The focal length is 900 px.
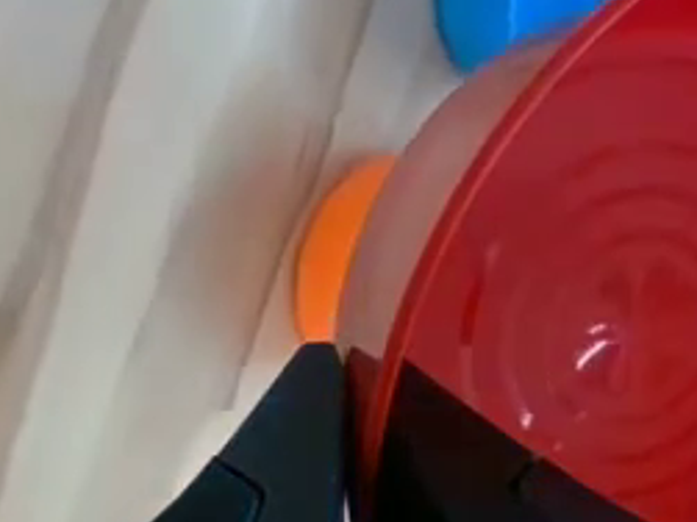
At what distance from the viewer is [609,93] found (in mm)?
124

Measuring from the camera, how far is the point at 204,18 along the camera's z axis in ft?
0.981

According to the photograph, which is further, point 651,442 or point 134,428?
point 134,428

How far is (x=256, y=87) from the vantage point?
0.323 metres

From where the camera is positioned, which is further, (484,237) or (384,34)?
(384,34)

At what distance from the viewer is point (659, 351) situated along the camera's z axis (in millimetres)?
140

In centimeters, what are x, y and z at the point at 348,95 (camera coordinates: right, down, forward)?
(-0.1, -6.6, 36.0)

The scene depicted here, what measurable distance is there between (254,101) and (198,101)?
0.082ft

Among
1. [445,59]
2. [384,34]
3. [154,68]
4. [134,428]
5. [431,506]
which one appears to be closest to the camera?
[431,506]

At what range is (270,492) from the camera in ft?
0.231

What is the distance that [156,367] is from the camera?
0.322 m

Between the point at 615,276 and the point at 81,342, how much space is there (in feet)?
0.679

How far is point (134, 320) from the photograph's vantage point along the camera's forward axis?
31.0 cm

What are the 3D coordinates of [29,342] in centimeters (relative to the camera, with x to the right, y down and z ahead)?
(-10.2, 2.6, 28.1)

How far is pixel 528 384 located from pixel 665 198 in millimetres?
33

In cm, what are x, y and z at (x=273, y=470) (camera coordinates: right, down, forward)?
(-0.6, 1.7, 7.4)

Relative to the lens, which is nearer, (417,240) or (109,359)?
(417,240)

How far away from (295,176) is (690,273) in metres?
0.226

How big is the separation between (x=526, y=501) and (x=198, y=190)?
0.257 meters

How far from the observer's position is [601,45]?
11.9 centimetres

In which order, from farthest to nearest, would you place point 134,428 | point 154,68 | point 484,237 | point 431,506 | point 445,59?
point 445,59, point 134,428, point 154,68, point 484,237, point 431,506

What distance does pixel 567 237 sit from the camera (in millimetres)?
130

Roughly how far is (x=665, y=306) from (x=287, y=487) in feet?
0.278
